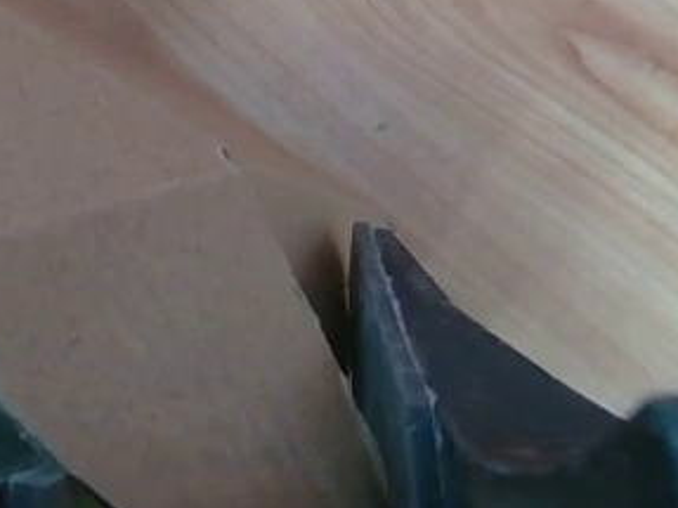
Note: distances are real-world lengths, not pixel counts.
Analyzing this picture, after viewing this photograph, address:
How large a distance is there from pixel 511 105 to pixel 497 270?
0.039 metres

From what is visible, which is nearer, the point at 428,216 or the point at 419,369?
the point at 419,369

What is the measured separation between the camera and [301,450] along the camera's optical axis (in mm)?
96

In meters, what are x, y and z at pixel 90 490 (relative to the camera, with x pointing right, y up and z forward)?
(-0.017, -0.016, 0.070)

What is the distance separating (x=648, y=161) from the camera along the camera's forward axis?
234 mm

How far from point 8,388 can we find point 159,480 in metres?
0.014

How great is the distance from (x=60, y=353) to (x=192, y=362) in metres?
0.013

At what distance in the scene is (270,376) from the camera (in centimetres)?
9.6

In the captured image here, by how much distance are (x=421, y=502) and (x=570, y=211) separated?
173mm

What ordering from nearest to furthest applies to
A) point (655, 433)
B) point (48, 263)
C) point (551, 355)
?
point (655, 433), point (48, 263), point (551, 355)

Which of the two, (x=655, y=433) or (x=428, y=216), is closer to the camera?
(x=655, y=433)

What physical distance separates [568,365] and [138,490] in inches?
6.55

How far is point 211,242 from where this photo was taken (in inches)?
3.84

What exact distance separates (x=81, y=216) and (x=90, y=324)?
0.010m

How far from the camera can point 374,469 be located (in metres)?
0.100

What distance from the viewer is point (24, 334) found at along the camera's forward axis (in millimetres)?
81

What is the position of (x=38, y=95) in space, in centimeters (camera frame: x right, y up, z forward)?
(-3.0, 1.6, 10.0)

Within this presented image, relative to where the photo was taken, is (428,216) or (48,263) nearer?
(48,263)

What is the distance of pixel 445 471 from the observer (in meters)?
0.069

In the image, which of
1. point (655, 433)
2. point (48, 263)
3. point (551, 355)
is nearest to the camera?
point (655, 433)

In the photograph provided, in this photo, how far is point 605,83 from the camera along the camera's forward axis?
23.7cm

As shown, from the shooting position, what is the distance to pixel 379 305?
0.360ft

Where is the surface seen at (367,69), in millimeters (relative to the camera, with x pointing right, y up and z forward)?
(7, 46, 247)
